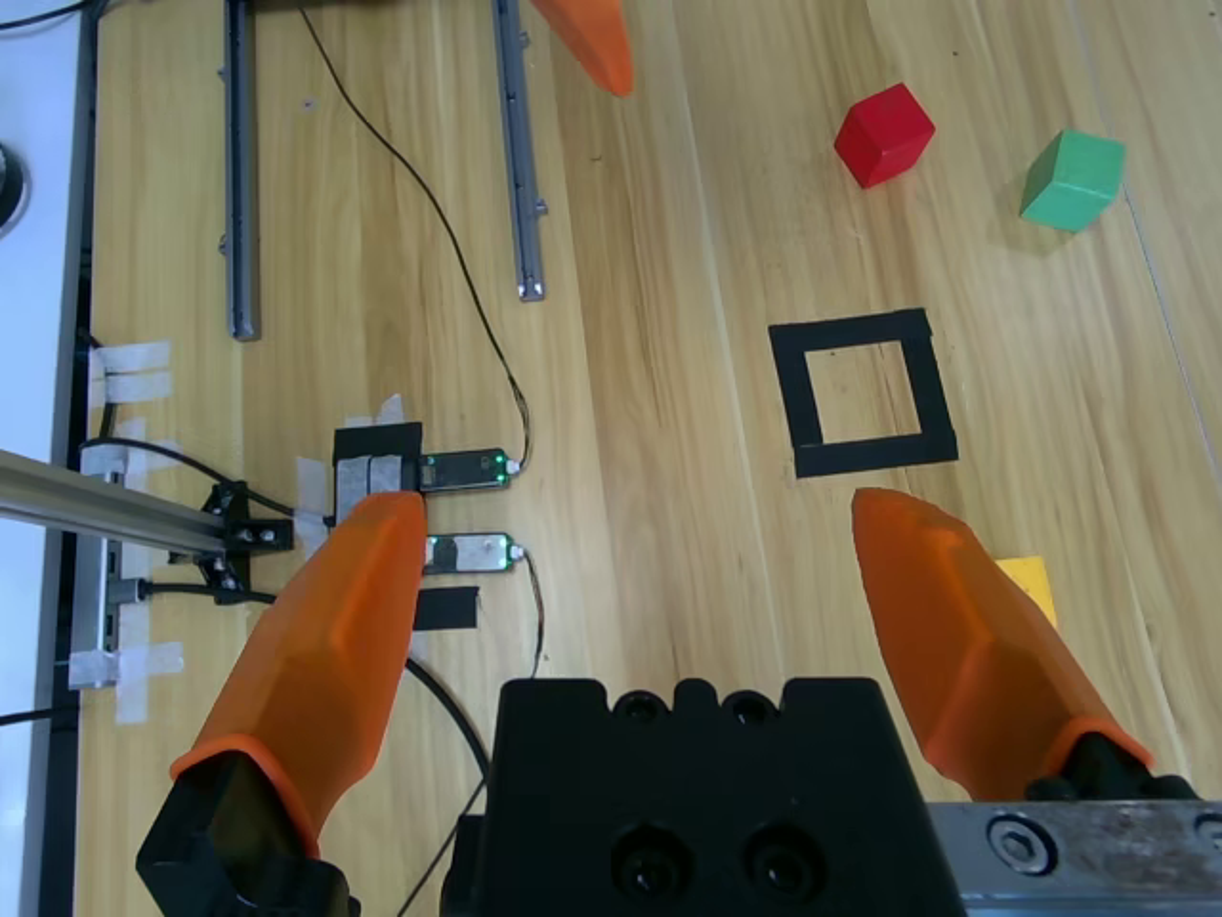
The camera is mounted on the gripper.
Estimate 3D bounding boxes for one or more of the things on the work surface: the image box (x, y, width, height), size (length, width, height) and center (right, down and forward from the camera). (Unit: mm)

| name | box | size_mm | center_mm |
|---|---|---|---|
| green cube | [1022, 130, 103, 103] | [48, 46, 41] | [292, -175, 482] |
| red cube | [834, 84, 102, 103] | [43, 43, 42] | [178, -207, 492] |

